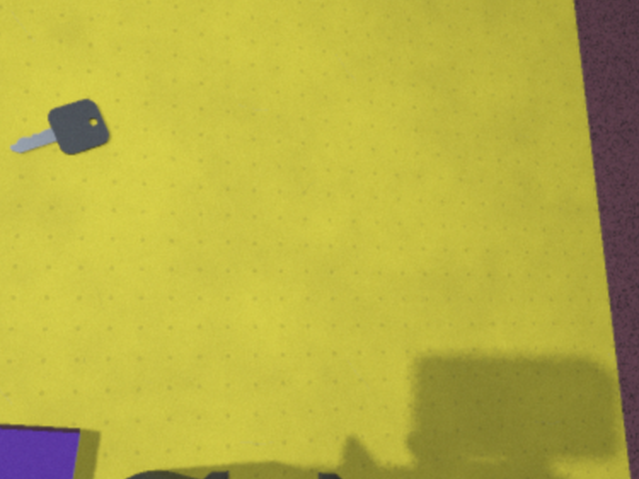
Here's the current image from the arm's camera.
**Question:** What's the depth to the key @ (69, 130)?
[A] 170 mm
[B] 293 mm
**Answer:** [B]

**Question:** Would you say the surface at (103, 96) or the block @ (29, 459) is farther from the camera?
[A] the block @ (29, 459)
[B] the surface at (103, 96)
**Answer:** [B]

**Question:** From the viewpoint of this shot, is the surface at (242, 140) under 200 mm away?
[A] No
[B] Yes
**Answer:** [A]

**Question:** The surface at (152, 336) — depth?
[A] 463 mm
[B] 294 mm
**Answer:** [B]

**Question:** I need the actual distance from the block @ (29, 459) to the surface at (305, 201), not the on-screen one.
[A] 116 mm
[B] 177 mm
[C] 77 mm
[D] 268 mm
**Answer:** [B]

